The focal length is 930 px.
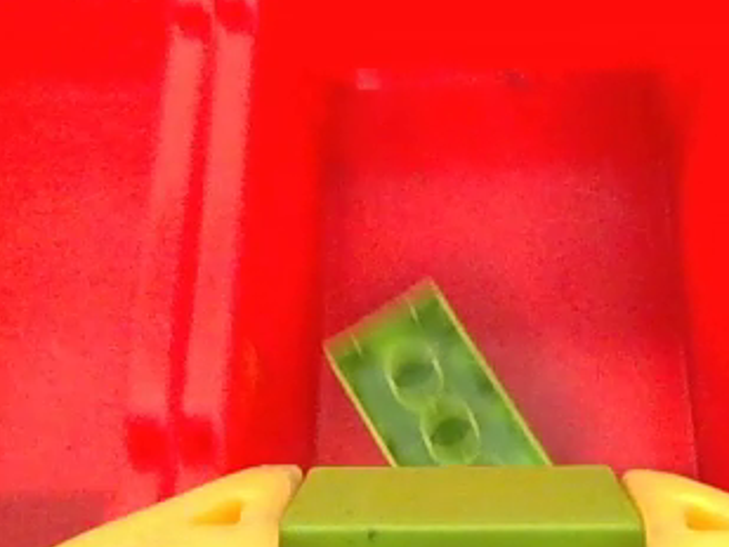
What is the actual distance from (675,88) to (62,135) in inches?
7.01

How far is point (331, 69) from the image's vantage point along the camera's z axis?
0.261 meters

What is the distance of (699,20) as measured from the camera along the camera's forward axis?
210 millimetres

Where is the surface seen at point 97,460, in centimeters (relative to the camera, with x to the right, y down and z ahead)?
(-6.8, 4.8, 25.4)

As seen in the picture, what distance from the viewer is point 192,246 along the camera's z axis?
186mm

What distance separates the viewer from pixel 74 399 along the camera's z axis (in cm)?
26.0

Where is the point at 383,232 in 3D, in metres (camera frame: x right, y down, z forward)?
(0.006, -0.012, 0.259)

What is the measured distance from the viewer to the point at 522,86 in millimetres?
264

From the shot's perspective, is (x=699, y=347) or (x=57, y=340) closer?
(x=699, y=347)

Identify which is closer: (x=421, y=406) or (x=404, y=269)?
(x=421, y=406)

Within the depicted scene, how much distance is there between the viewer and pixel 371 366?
226 mm

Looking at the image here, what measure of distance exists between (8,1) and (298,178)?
0.086 m

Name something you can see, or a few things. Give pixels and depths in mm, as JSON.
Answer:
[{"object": "lime brick", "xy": [463, 531], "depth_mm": 76}]

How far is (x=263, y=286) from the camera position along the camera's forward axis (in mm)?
197

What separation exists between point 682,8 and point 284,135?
0.104 metres

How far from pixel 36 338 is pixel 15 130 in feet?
0.210

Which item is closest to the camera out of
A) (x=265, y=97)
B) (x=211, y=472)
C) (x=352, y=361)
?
(x=211, y=472)

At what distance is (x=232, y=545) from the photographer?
0.258 ft
